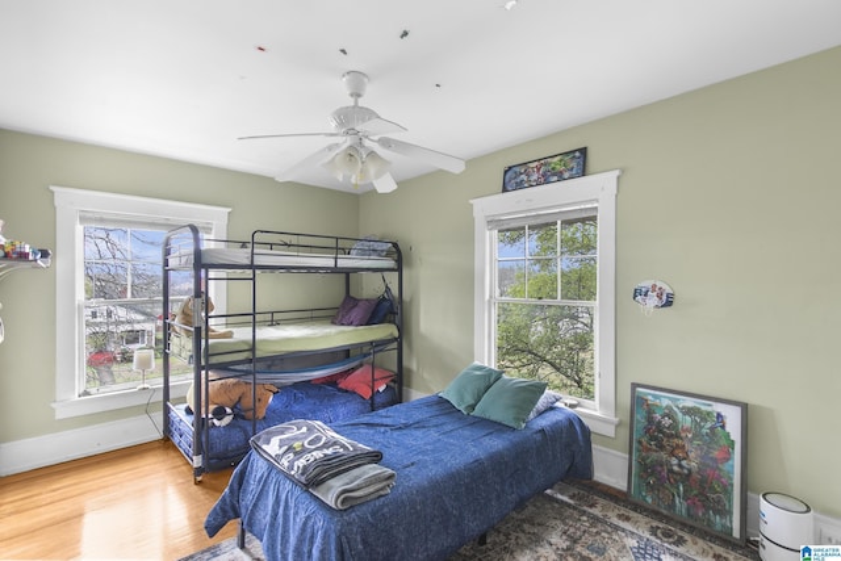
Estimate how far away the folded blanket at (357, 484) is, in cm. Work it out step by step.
Endpoints: (319, 499), (395, 472)
Actual size ≈ 34.3 cm
Size in the image = √((395 − 319)² + (499 − 472)²) = 81 px
Focal length ≈ 400 px
Depth = focal length × actual size / size in the image = 400 × 34.3 / 81 = 169.4 cm
